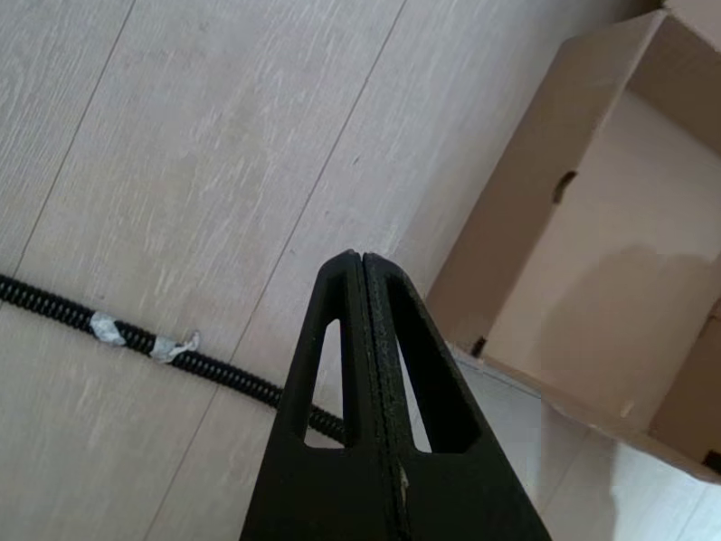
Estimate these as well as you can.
Work out whether the spot at pixel [452, 186] or the spot at pixel [216, 40] is the more distant one. Tell me briefly. The more distant is the spot at pixel [452, 186].
does the spot at pixel [645, 104] sit further than 0.9 m away from the lens
(yes/no) no
Distance of the spot at pixel [220, 517] from camera < 0.3 m? (yes/no) no
